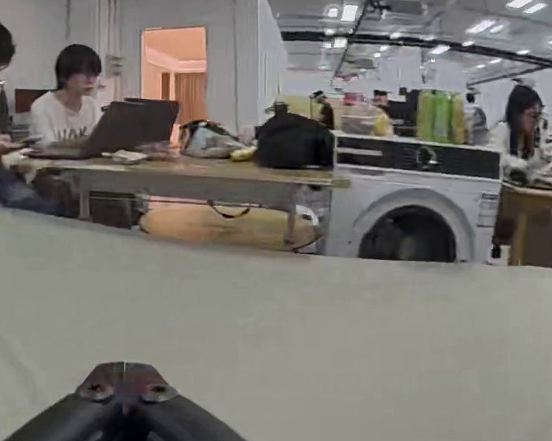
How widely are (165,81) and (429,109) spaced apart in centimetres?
584.9

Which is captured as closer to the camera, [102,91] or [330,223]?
[330,223]

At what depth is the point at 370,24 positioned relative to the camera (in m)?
7.65

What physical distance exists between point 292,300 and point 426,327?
0.24 metres

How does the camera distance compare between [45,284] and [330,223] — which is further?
[330,223]

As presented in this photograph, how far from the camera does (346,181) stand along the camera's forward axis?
4.150 ft

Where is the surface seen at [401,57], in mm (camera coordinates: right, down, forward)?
(2844, -3231, 7881)

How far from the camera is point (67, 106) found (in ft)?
5.22

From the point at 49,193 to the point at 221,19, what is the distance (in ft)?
16.82

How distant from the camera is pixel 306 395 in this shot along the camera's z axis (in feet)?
1.45

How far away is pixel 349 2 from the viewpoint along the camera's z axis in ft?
24.57

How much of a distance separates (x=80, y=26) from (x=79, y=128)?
15.551 feet

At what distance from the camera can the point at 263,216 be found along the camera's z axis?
1772 millimetres

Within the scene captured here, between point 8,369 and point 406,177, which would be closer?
point 8,369

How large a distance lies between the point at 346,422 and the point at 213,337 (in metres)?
0.23

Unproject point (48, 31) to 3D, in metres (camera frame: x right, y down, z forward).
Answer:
(-3.324, -2.986, 4.949)

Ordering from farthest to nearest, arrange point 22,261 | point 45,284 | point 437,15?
1. point 437,15
2. point 22,261
3. point 45,284

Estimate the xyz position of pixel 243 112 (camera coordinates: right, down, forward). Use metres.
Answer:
(-0.450, -1.657, 6.070)

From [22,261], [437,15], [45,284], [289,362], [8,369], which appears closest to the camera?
[8,369]

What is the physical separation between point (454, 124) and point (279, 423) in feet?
3.70

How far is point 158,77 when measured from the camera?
6180 mm

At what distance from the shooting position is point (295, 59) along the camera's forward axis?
7751 mm

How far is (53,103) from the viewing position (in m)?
1.54
